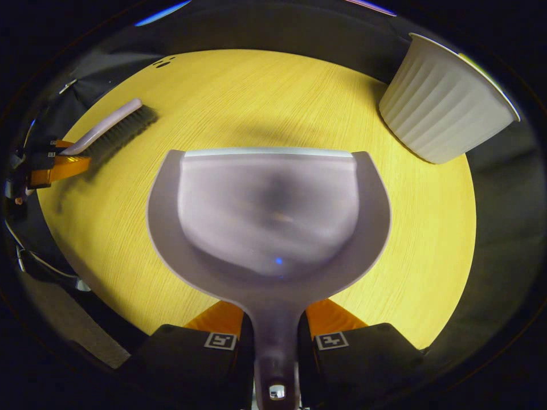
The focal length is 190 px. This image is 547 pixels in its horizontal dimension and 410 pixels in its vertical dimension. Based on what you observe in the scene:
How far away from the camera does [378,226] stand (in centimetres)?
13.8

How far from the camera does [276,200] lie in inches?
6.81

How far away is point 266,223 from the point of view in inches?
6.64

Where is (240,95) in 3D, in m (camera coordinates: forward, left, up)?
(0.247, 0.055, 0.206)

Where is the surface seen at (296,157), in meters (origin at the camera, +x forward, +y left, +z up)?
(0.169, -0.022, 0.052)

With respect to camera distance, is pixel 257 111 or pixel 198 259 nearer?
pixel 198 259

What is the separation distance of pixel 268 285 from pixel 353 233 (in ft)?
0.32

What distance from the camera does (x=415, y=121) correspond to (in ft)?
0.60

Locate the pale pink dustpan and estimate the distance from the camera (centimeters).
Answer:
(268, 216), 17.0 centimeters

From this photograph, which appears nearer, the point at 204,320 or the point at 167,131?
the point at 204,320

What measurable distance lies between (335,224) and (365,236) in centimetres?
3.2

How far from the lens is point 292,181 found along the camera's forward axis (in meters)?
0.17

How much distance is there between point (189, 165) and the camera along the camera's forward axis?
0.559ft

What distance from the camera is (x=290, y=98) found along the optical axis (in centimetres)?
24.7

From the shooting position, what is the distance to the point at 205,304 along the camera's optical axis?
154 millimetres

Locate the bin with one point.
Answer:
(445, 108)

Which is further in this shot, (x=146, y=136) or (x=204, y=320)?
(x=146, y=136)

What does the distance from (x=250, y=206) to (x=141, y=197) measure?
147mm

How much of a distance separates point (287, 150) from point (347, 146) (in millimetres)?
105
